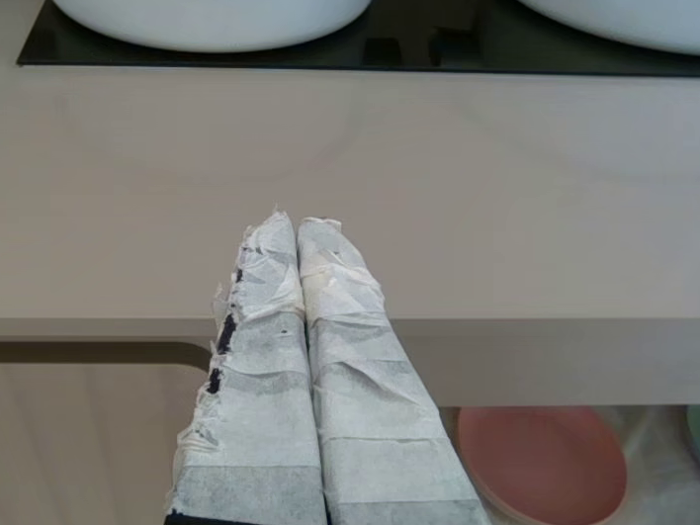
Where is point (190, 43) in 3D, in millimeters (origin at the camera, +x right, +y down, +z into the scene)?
(-131, -179, 512)

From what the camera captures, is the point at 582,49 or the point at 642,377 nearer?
the point at 642,377

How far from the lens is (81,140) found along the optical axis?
42.3 centimetres

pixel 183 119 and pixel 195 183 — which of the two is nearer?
pixel 195 183

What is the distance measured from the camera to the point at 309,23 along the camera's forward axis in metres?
0.542

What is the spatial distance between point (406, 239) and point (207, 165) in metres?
0.141

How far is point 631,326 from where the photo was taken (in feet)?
1.247

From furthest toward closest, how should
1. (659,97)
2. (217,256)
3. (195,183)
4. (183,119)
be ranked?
1. (659,97)
2. (183,119)
3. (195,183)
4. (217,256)

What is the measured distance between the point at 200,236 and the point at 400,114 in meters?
0.206

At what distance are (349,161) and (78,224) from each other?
0.187 metres

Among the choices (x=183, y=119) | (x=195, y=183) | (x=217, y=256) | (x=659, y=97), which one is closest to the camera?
(x=217, y=256)

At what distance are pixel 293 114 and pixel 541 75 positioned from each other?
226 millimetres

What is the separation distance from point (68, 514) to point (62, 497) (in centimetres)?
2.8

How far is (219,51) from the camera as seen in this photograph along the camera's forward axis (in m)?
0.526

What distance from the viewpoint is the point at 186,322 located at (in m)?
0.324

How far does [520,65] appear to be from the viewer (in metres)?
0.581

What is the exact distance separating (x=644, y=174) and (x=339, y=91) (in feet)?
0.740

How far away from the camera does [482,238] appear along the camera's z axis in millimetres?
407

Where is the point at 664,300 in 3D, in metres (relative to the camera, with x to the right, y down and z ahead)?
(0.173, 0.022, 0.390)

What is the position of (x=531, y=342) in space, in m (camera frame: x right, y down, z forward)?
(0.099, 0.045, 0.377)

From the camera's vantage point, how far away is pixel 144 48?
20.74 inches

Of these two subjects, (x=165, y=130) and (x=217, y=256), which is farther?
(x=165, y=130)

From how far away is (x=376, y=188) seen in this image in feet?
1.409
